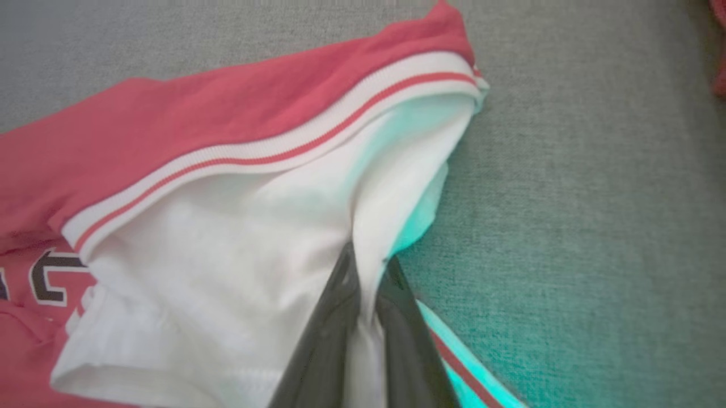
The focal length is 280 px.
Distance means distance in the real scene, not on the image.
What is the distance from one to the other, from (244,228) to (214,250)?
0.49 inches

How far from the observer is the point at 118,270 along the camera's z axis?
93mm

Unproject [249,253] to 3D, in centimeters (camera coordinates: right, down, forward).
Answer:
(-3.9, 0.9, 9.4)

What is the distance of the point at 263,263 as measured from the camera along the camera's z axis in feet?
0.306

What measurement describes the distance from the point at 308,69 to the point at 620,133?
0.392ft

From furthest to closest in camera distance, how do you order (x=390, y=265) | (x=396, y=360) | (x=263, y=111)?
(x=263, y=111)
(x=390, y=265)
(x=396, y=360)

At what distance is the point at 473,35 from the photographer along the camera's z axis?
0.400ft

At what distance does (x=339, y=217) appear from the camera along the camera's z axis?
3.63 inches

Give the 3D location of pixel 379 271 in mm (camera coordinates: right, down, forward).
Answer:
(5, 13, 81)

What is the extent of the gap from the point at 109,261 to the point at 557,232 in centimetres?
15.3

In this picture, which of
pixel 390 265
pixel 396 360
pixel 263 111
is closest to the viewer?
pixel 396 360

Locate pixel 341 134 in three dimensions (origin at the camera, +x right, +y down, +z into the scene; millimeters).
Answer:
(-7, -31, 93)

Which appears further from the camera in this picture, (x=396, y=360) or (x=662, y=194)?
(x=662, y=194)

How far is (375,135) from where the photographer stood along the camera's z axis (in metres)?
0.087

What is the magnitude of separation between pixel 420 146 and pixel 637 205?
7.8 cm

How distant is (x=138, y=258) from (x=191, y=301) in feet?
0.083

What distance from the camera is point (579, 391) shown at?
3.21 inches

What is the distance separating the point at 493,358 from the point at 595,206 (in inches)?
2.46

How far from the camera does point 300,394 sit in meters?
0.054

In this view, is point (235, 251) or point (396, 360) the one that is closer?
point (396, 360)

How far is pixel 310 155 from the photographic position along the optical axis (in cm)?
9.5

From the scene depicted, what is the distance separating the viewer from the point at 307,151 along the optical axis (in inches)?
3.79
